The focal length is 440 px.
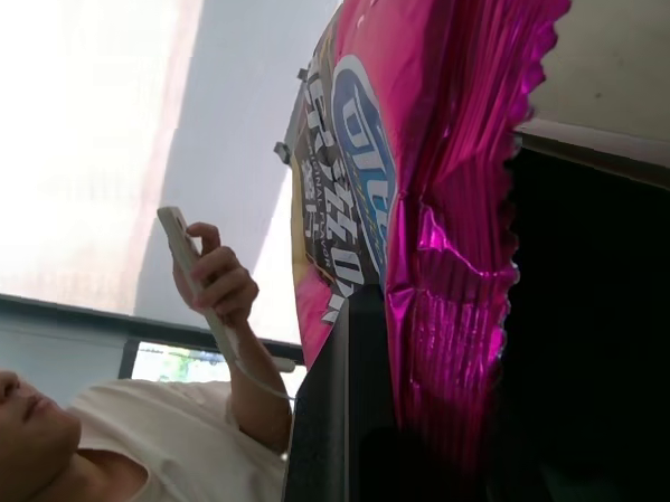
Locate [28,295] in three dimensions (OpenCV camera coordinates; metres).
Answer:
(-0.691, 0.101, 0.989)

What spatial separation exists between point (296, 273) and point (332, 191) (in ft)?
0.175

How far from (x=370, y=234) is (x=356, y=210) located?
11 mm

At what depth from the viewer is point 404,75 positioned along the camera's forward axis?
0.214ft

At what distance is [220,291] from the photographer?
1.503 ft

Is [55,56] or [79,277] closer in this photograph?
[55,56]

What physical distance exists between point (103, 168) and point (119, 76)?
7.31 inches

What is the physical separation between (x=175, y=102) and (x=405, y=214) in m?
0.858

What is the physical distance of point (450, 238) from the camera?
6.0cm

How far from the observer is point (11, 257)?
3.080 ft

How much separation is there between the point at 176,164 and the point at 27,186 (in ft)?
0.958

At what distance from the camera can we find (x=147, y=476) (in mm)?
526

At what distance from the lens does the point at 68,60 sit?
2.486ft

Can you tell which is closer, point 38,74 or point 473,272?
point 473,272

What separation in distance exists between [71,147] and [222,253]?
0.574 meters

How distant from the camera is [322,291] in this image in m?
0.141

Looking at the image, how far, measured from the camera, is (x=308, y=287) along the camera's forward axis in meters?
0.153

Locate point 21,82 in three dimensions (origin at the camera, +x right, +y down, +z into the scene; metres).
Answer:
(-0.545, -0.295, 0.767)

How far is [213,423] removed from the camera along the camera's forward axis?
2.015ft

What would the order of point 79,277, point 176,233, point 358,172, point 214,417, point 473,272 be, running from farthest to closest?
point 79,277 → point 214,417 → point 176,233 → point 358,172 → point 473,272

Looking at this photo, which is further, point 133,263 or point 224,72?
point 133,263

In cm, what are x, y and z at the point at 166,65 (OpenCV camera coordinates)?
(-29.9, -33.0, 78.1)

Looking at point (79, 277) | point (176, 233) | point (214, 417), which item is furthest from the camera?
point (79, 277)
